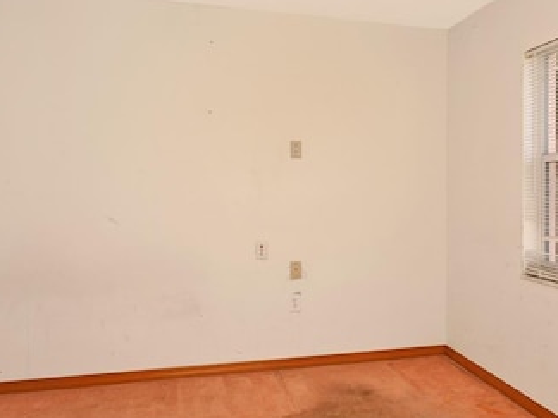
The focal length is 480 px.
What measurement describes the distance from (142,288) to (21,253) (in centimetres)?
73

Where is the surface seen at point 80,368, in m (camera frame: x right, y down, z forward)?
(-1.20, 0.97, 3.28)

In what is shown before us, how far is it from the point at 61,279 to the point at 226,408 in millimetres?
1303

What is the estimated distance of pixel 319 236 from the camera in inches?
136

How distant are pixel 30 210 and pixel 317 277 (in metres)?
1.87

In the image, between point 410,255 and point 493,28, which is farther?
point 410,255

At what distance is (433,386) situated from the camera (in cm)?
306

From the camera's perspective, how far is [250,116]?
10.9 feet

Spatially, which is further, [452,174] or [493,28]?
[452,174]

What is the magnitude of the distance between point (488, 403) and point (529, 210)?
1.14 meters

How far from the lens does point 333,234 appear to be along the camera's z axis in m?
3.47

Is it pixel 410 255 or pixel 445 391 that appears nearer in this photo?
pixel 445 391

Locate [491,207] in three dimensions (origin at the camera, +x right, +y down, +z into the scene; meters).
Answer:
(1.37, -0.01, 2.96)

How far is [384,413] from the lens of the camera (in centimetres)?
272

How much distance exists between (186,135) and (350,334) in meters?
1.81

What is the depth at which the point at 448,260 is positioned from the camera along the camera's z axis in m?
3.55

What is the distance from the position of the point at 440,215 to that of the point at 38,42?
116 inches

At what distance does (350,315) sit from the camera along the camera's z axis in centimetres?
352

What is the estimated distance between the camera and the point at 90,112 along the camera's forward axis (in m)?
3.21

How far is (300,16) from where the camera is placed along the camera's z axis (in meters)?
3.34

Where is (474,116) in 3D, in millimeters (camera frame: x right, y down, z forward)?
(1343, -638, 3123)
